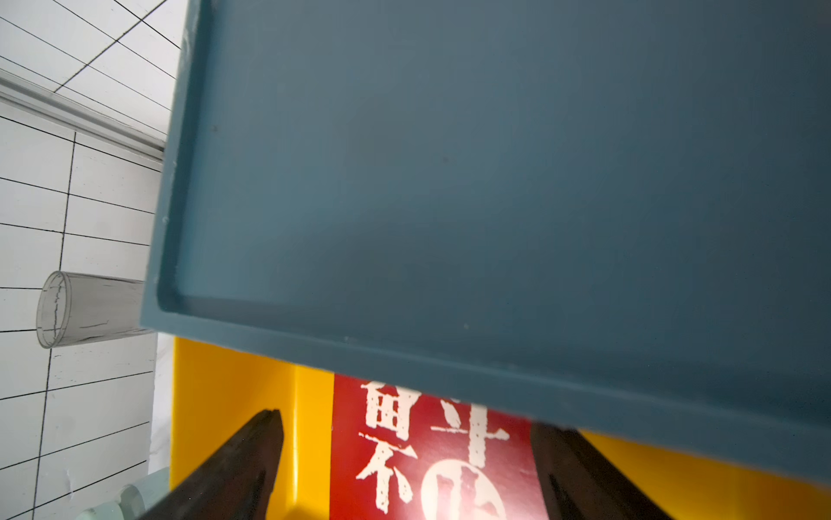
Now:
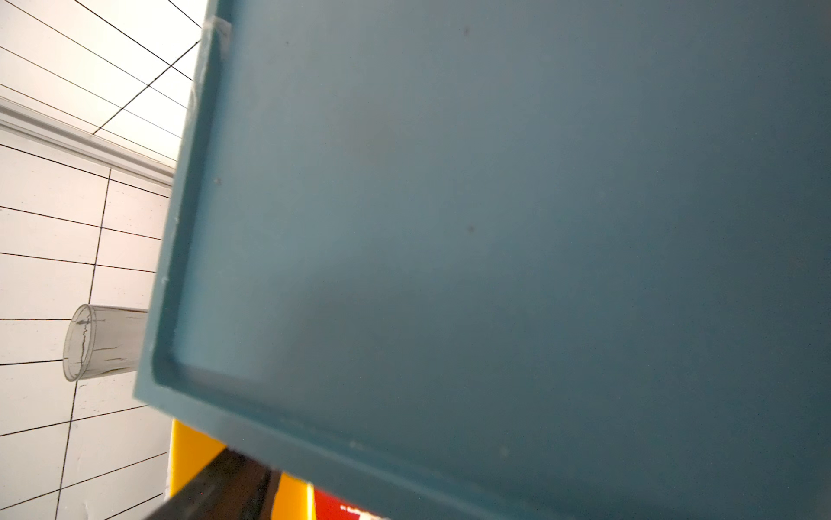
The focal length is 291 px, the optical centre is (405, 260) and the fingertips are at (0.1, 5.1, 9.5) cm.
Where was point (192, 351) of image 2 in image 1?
[195, 284]
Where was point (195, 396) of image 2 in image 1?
[202, 316]
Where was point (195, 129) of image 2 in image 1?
[189, 77]
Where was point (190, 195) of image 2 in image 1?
[187, 140]
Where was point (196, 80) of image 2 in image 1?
[188, 28]
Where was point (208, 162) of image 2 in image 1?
[203, 110]
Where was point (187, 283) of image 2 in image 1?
[187, 222]
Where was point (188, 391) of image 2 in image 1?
[195, 314]
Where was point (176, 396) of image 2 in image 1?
[183, 318]
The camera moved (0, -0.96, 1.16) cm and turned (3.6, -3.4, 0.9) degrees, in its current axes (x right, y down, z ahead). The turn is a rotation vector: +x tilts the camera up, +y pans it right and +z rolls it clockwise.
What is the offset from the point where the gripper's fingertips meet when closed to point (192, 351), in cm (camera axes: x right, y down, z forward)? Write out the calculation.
Match in image 1: (195, 284)
Lens distortion: small, but non-square pixels can throw off triangulation
Depth by eye ≈ 8.6 cm
Right of the camera ≈ -6.3 cm
Down from the camera ≈ 2.5 cm
From the fingertips = (right, down, depth) − fingertips = (-6.3, 2.5, 8.6) − (0.1, 5.1, 9.5) = (-6.4, -2.6, -0.9) cm
Is that point where the fingertips would close? no
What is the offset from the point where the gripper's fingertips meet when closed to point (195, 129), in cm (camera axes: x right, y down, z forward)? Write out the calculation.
Match in image 1: (189, 77)
Lens distortion: small
Without the rotation = (189, 77) rotated by (-3.6, 3.4, -0.9) degrees = (219, 111)
Shift in x = 219 − 195 = 24 px
Pixels from centre = 219 − 405 = -186 px
Depth = (focal length × move right − pixels from centre × move ahead) ÷ shift = (291 × 0 − (-186) × 1.16) ÷ 24 = (0 − (-215.76)) ÷ 24 = 215.76 ÷ 24 = 9.0 cm
Right of the camera ≈ -6.5 cm
Down from the camera ≈ -3.8 cm
From the fingertips = (right, down, depth) − fingertips = (-6.5, -3.8, 9.0) − (0.1, 5.1, 9.5) = (-6.6, -8.9, -0.5) cm
Is that point where the fingertips would close? no
